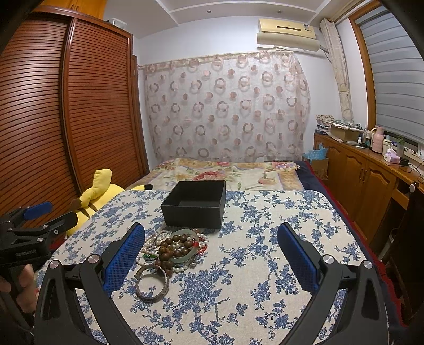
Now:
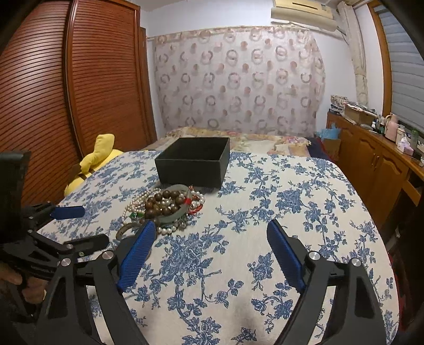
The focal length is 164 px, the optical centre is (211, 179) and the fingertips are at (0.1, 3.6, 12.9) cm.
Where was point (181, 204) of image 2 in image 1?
[191, 247]
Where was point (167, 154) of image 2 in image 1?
[170, 199]
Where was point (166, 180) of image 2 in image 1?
[171, 222]
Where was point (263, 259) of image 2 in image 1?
[262, 286]
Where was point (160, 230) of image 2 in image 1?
[174, 269]
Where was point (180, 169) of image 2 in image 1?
[185, 214]
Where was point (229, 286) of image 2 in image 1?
[237, 309]
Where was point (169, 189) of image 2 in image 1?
[177, 234]
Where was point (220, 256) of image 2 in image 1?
[227, 286]
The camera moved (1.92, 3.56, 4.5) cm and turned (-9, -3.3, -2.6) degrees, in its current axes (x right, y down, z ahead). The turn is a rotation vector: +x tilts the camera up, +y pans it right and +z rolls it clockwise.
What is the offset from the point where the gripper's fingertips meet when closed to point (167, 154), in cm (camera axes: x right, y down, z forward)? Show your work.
Same point in image 1: (170, 199)
Lens distortion: too large to triangulate
Depth: about 34.5 cm
Right of the camera: about -9.5 cm
Down from the camera: about -5.4 cm
From the fingertips = (right, down, depth) - fingertips = (-9.5, -5.4, 34.5) - (0.1, 3.6, 12.9) = (-9.6, -9.0, 21.6) cm
Would the fingertips close on that exact spot? no
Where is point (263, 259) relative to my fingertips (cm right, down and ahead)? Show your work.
Same point in image 1: (262, 286)
Lens distortion: too large to triangulate
Depth: about 17.1 cm
Right of the camera: about 6.3 cm
Down from the camera: about 9.6 cm
From the fingertips = (right, down, depth) - fingertips = (6.3, 9.6, 17.1) - (0.1, 3.6, 12.9) = (6.2, 6.0, 4.2) cm
Would the fingertips close on that exact spot? no
